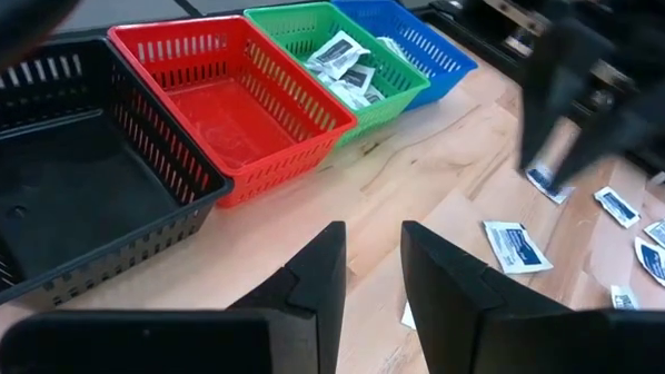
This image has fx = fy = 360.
Query: In the wrist camera image, what side-to-side and up-down translation aligns the tool tip with the green bin at pixel x=299, y=25, in millimeters? A rough figure will do. Return JSON. Positive means right and down.
Result: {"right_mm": -56, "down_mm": -76}
Query: how far r the fingers from the white packet at pixel x=519, y=255
[millimeters] A rough figure will do. Return JSON.
Result: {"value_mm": 250}
Query: What's the approach distance from the fingertips to the green bin at pixel x=299, y=25, in millimeters? A rough figure will do. Return JSON.
Result: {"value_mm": 307}
